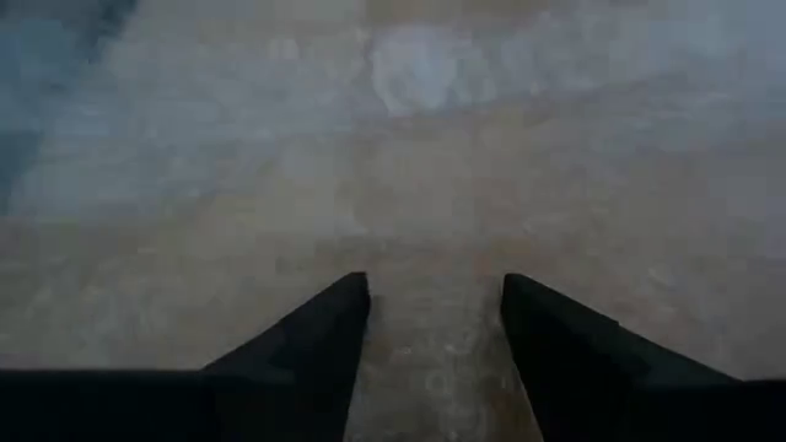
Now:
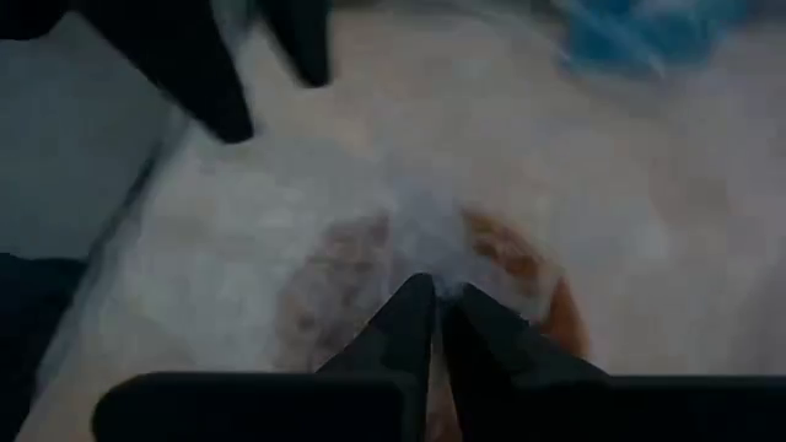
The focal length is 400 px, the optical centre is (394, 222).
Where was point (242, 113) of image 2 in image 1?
moved
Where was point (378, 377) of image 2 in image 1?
on the gripper
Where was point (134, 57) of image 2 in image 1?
moved
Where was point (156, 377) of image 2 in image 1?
on the gripper
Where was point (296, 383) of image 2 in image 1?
on the gripper
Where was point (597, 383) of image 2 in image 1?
on the gripper
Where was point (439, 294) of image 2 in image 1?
on the gripper
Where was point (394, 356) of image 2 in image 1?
on the gripper
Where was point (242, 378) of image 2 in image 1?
on the gripper
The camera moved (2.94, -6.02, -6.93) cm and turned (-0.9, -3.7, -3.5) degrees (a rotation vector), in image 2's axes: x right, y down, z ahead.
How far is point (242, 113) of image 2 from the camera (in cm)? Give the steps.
Same point in image 1: it moved, so can't triangulate
Depth ≈ 10.8 cm
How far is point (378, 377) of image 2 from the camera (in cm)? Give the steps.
Same point in image 1: it moves with the camera, so can't triangulate
Depth ≈ 3.5 cm
